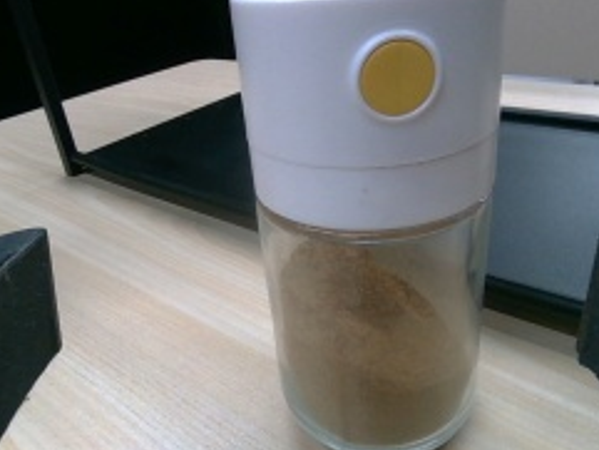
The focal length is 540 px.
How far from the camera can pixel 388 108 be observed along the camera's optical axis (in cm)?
11.3

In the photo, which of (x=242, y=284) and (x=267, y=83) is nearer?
(x=267, y=83)

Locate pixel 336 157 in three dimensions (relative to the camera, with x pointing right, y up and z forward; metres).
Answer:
(0.008, 0.015, 0.119)

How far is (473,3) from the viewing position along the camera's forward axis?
110 mm

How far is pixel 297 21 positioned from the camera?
4.26 inches

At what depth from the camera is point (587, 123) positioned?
0.374 metres

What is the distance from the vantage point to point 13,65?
1314mm

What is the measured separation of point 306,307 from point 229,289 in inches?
5.02

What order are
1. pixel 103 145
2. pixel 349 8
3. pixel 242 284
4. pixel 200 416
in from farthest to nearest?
1. pixel 103 145
2. pixel 242 284
3. pixel 200 416
4. pixel 349 8

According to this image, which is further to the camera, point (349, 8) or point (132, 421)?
point (132, 421)

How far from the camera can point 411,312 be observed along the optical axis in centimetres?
14.2

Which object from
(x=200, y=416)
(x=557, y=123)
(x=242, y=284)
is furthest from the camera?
(x=557, y=123)

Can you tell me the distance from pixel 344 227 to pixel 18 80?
1.461 metres

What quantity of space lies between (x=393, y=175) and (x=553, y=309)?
5.22 inches

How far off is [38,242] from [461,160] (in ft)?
0.292

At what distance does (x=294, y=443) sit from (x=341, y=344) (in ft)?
0.192

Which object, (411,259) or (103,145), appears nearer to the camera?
(411,259)

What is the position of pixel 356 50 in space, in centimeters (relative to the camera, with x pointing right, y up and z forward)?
(1.1, 3.5, 10.8)

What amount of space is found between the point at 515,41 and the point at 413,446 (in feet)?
5.656

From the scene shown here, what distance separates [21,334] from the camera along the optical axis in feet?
0.263

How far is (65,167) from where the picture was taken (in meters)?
0.415

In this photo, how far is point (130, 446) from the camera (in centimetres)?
19.0

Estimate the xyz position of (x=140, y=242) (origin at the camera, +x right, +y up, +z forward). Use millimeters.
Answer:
(-95, -10, 317)
